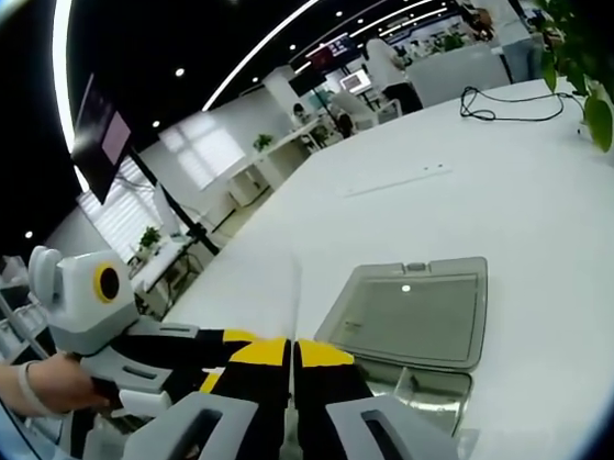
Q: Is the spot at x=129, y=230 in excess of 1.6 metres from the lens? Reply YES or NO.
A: YES
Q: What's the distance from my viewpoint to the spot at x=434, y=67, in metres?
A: 0.703 metres
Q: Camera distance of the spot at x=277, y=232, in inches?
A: 24.6 inches
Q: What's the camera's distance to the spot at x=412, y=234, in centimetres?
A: 31.8 centimetres
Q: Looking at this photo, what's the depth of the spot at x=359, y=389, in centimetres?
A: 6.7 centimetres
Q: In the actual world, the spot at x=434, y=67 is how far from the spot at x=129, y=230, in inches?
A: 197.4 inches
